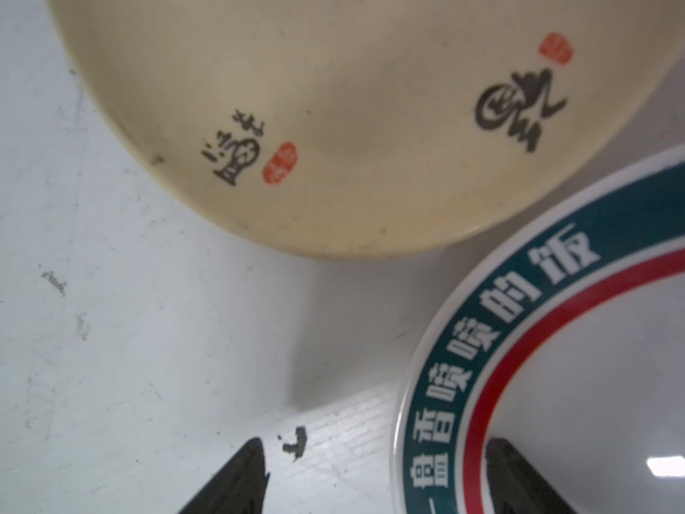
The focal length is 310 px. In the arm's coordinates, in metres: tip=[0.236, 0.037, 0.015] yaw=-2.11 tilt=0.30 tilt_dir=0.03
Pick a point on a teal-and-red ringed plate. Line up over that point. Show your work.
Teal-and-red ringed plate: at (645, 386)
Where the gripper would land: (374, 430)
Offset right in the image ≈ 0.078 m
Offset up in the image ≈ 0.022 m
Image right, in the arm's axes = (cos(yaw), sin(yaw)) = (cos(-2.11), sin(-2.11)) = (-0.513, -0.858)
Image up, in the arm's axes = (-sin(yaw), cos(yaw)) = (0.858, -0.513)
Move = offset right × image right + offset up × image up = 0.078 × (-0.513, -0.858) + 0.022 × (0.858, -0.513) = (-0.021, -0.078) m
Target = tip + move = (0.236, 0.037) + (-0.021, -0.078) = (0.215, -0.041) m
Length of the move = √((-0.021)² + (-0.078)²) = 0.081 m
Lined up before the move (within 0.02 m)? 0.081 ≥ 0.02, so no
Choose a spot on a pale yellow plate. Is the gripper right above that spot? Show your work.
Pale yellow plate: at (356, 121)
Where the gripper would land: (374, 430)
Offset right in the image ≈ -0.004 m
Offset up in the image ≈ 0.090 m
Image right, in the arm's axes = (cos(yaw), sin(yaw)) = (cos(-2.11), sin(-2.11)) = (-0.513, -0.858)
Image up, in the arm's axes = (-sin(yaw), cos(yaw)) = (0.858, -0.513)
Move = offset right × image right + offset up × image up = -0.004 × (-0.513, -0.858) + 0.090 × (0.858, -0.513) = (0.079, -0.043) m
Target = tip + move = (0.236, 0.037) + (0.079, -0.043) = (0.315, -0.006) m
Length of the move = √(0.079² + (-0.043)²) = 0.090 m
Lined up (within 0.02 m)? 0.090 ≥ 0.02, so no
